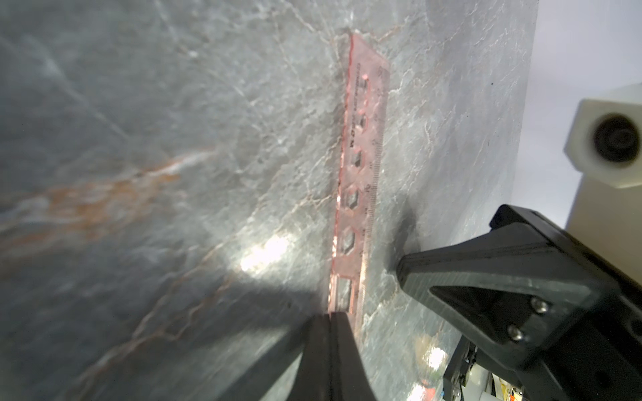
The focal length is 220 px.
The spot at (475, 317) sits 117 millimetres from the camera.
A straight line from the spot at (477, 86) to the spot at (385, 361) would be 217 millimetres long.
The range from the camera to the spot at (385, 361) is 150 millimetres.
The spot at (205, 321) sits 64 millimetres from the camera.
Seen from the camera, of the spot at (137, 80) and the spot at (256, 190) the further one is the spot at (256, 190).
